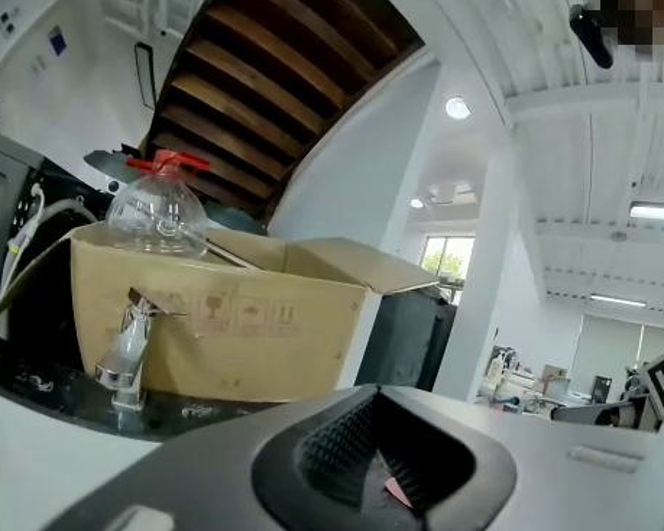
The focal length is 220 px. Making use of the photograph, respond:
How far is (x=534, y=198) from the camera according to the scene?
1.865 meters

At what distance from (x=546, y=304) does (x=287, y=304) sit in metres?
6.394

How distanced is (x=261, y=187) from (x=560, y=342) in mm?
6588

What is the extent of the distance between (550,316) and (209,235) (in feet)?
21.380

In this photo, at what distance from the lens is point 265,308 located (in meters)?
0.369

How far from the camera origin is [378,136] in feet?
3.935

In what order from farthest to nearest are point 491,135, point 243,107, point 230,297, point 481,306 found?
point 243,107, point 491,135, point 481,306, point 230,297

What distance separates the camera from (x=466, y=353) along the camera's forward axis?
3.574 feet

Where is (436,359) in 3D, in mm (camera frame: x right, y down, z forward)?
(730, 674, 1350)

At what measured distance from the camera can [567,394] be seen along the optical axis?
8.168 feet

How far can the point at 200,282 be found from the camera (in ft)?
1.057

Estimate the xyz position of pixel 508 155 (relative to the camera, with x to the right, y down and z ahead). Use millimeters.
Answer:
(1334, -917, 1293)

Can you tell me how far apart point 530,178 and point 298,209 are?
2.367m

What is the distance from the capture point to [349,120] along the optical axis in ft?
5.691

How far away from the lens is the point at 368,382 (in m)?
0.927

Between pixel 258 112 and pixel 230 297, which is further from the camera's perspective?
pixel 258 112

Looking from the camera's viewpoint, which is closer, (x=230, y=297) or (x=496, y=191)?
(x=230, y=297)

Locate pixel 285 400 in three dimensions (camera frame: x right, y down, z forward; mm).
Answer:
(-107, 282, 419)

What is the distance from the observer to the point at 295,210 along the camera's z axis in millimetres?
1796

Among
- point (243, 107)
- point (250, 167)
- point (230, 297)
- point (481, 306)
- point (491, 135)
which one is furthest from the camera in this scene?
point (250, 167)

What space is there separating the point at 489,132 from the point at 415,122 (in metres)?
0.863

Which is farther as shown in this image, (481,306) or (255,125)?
(255,125)

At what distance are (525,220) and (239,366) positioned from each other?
2985mm
